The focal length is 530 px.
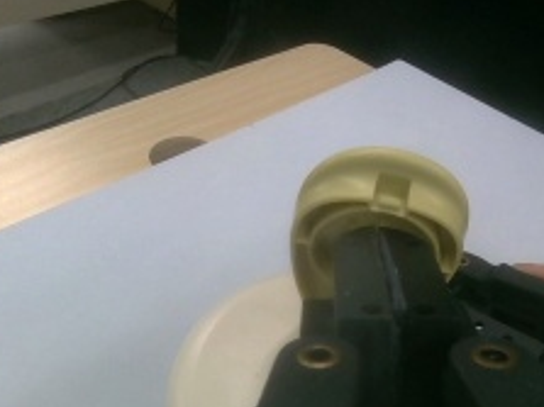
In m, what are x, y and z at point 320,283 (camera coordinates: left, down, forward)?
(-0.011, 0.018, 0.114)

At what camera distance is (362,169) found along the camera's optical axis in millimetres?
104

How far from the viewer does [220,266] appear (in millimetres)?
297

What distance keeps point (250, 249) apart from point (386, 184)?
8.26 inches

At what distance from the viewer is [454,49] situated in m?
0.763

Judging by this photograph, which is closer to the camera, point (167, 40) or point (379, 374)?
point (379, 374)

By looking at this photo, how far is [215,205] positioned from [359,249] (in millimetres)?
244

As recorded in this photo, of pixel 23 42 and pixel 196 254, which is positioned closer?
pixel 196 254

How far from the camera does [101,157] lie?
15.51 inches

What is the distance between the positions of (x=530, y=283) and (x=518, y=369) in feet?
0.353

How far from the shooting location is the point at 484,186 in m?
0.378

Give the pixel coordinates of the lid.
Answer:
[215, 359]

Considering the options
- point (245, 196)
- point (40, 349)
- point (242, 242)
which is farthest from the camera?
point (245, 196)

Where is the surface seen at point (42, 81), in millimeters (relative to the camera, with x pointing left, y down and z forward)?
(673, -358, 1666)

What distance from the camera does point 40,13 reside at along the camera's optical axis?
1456 millimetres

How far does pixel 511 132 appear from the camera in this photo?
440 millimetres

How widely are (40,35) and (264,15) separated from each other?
3.117ft

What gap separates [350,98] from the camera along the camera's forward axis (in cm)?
45.2
